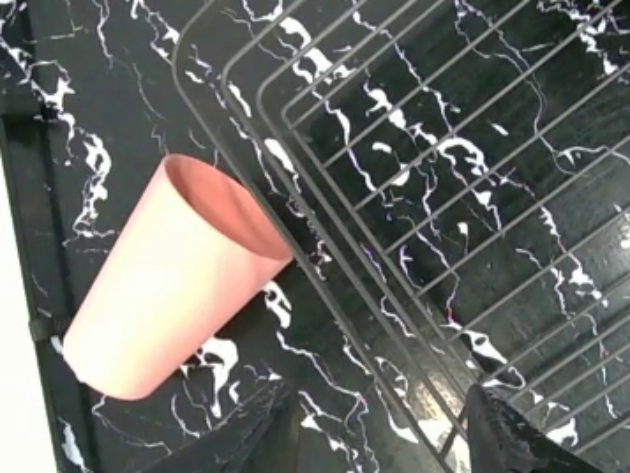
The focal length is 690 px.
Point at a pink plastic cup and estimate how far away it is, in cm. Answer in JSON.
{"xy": [200, 246], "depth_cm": 34.6}
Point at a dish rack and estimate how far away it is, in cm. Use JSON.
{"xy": [563, 182], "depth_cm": 38.6}
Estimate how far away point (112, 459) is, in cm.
45.6
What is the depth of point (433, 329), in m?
0.407
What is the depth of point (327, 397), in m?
0.422
